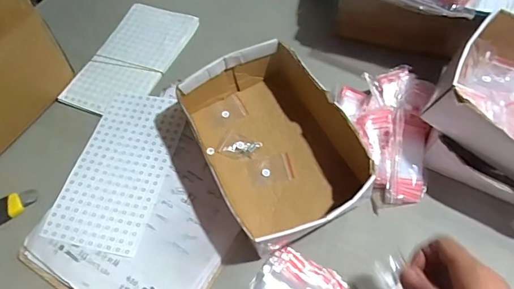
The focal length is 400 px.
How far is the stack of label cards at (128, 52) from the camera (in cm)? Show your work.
Edges: (57, 99), (198, 18)
Actual size ≈ 25.3 cm
Apparent size = √((198 - 57)² + (99 - 18)²) = 163 px
Distance = focal length × actual size / apparent size = 400 × 25.3 / 163 = 62.1 cm
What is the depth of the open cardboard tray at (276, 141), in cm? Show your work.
Edges: (227, 54), (321, 226)
Actual size ≈ 24.2 cm
Apparent size = √((321 - 227)² + (226 - 54)²) = 196 px
Distance = focal length × actual size / apparent size = 400 × 24.2 / 196 = 49.4 cm
